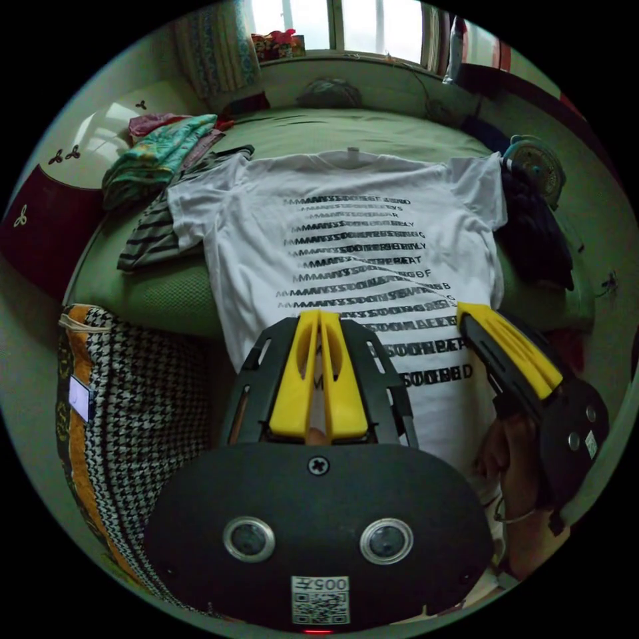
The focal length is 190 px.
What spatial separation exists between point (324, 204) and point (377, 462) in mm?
416

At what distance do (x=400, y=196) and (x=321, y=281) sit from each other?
29.7cm

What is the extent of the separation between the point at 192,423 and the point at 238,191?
0.77m

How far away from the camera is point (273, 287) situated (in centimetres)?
30.0

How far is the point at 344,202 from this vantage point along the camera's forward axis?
0.34m

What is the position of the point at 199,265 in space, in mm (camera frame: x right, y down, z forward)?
(-242, -115, 308)

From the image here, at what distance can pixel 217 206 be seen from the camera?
307 millimetres

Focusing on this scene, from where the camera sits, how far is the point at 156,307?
1.003 ft

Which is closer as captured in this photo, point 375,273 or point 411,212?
point 375,273

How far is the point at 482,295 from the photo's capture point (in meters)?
0.27

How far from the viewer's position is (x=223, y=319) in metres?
0.30

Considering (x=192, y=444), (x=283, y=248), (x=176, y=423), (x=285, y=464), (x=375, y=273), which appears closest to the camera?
(x=285, y=464)

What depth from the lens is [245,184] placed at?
0.35 metres

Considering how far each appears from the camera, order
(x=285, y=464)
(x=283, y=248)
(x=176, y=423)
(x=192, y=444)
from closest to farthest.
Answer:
(x=285, y=464) < (x=283, y=248) < (x=176, y=423) < (x=192, y=444)

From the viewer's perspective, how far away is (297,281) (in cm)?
29.7

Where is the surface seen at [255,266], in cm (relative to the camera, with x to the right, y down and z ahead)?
(-11.9, -10.3, 30.9)

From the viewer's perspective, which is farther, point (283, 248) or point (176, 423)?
point (176, 423)

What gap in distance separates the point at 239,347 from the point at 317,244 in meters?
0.23

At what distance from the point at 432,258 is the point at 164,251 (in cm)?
53.3

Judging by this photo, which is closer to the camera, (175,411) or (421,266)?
(421,266)

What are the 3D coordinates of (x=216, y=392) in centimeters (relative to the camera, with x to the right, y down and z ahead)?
(-44.4, 28.1, 67.6)

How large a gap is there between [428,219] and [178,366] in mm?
816

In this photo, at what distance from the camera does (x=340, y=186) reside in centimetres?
35.5
